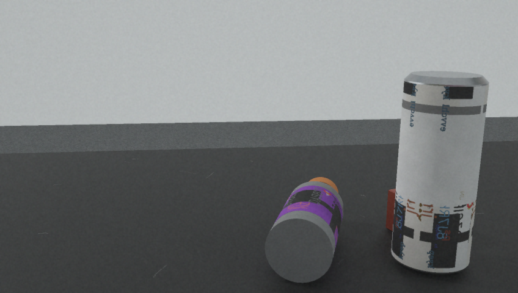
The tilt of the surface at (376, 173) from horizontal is 0 deg.
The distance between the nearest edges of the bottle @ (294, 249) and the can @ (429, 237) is 1.5 inches.
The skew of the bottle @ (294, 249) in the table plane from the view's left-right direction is 77 deg.
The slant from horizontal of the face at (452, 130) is 90 deg.
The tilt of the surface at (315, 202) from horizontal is 14 deg.
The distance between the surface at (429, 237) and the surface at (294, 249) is 3.5 inches.
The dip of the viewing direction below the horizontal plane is 14 deg.
